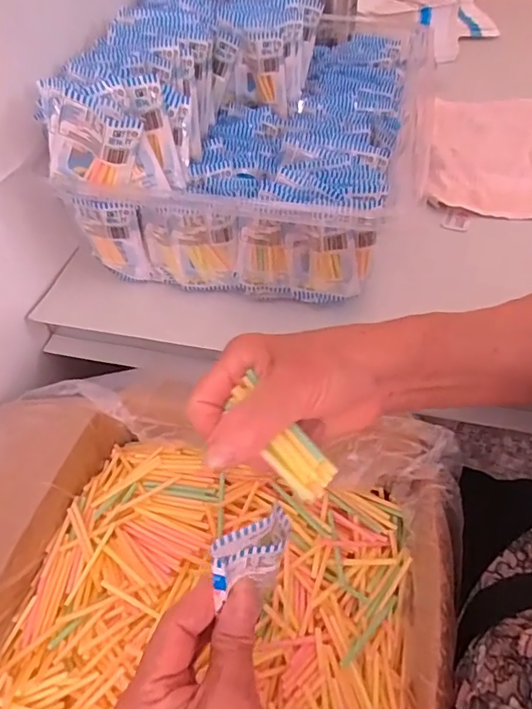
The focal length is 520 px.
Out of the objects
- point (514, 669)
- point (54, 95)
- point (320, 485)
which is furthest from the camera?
point (54, 95)

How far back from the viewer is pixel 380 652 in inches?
13.51

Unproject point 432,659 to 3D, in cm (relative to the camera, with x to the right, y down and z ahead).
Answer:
(9.6, 17.6, 30.7)

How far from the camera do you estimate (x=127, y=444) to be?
0.454 metres

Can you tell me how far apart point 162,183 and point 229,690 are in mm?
363

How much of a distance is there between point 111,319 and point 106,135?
177 mm

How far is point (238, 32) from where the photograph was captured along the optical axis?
53.0 cm

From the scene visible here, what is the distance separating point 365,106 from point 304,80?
3.78 inches

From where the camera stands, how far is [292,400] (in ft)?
0.848

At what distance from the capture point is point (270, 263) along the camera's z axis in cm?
47.0

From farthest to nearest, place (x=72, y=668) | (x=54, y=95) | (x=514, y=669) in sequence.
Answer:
(x=54, y=95) → (x=72, y=668) → (x=514, y=669)

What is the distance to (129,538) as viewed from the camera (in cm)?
40.5

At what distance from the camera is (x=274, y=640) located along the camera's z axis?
348mm

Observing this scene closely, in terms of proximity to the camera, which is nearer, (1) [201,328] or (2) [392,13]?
(1) [201,328]

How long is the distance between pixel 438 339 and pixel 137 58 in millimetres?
377

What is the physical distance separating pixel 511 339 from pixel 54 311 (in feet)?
1.345

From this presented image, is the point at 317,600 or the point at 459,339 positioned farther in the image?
the point at 317,600

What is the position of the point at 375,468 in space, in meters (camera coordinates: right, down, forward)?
(0.080, 0.083, 0.387)

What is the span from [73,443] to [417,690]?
28.4 centimetres

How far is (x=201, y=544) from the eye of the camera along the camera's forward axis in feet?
1.287

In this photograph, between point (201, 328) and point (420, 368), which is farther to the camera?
point (201, 328)

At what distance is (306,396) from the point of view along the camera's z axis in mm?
261

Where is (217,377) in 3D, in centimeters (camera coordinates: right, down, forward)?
(-2.5, 1.2, 27.4)
